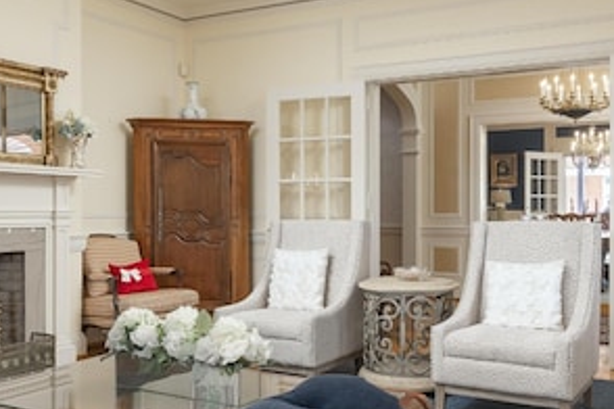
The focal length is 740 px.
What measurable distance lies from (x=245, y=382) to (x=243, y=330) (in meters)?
0.18

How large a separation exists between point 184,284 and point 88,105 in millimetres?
1517

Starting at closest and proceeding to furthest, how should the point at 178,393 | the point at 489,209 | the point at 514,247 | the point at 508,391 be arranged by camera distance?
the point at 178,393 < the point at 508,391 < the point at 514,247 < the point at 489,209

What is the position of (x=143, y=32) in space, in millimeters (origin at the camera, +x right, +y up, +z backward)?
(-1296, 1363, -5942)

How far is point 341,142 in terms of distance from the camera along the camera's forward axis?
562 centimetres

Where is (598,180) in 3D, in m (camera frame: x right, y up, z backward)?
(4.23, 0.34, -10.65)

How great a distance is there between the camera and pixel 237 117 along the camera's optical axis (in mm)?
6143

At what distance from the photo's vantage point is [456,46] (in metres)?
5.21

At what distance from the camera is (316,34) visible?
19.0 ft

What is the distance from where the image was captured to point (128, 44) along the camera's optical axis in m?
5.80

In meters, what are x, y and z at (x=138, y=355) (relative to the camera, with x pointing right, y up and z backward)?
(-0.63, -0.57, -2.80)

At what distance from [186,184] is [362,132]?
1.42 meters

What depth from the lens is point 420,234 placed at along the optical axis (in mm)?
7821

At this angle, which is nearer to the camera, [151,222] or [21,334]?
[21,334]

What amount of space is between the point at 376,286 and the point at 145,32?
311 centimetres

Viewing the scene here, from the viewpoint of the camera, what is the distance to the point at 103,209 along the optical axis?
219 inches

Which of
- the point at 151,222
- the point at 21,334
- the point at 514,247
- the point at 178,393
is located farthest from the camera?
the point at 151,222

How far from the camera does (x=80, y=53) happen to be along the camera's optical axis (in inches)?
199

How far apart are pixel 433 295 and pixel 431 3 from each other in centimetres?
234

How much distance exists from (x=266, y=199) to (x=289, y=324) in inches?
78.7

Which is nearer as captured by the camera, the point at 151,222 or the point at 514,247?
the point at 514,247

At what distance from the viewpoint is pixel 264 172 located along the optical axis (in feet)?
19.6

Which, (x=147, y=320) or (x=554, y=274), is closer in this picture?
(x=147, y=320)
